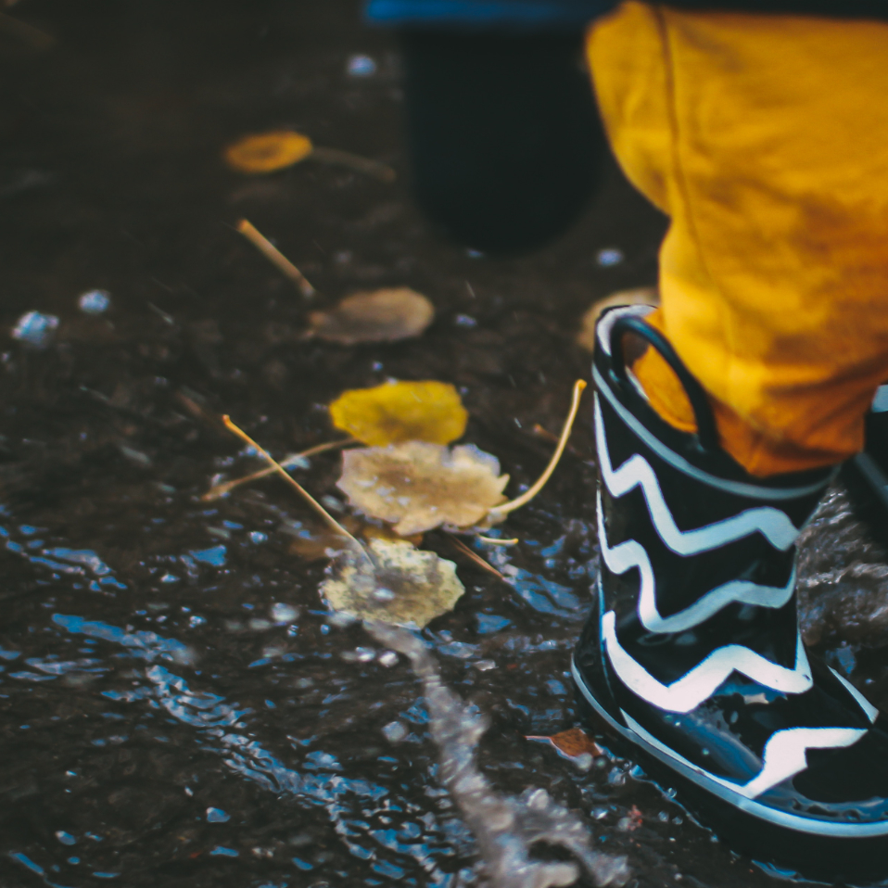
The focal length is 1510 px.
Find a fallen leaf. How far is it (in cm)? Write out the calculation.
Pixel: (423, 485)
Endpoints: (337, 479), (503, 489)
Size in pixels = √((503 - 337)² + (489 - 479)²) = 166 px
Actual size ≈ 7.8 cm
Distance = focal length · actual size / size in pixels = 1510 · 7.8 / 166 = 71.0 cm
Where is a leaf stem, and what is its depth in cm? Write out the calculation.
Pixel: (300, 489)
Endpoints: (222, 413), (375, 568)
Size in pixels = √((375 - 222)² + (568 - 413)²) = 218 px
Actual size ≈ 10.5 cm
Distance = focal length · actual size / size in pixels = 1510 · 10.5 / 218 = 72.7 cm
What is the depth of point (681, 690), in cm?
57.3
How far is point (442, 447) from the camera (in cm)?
73.1
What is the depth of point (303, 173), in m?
0.971
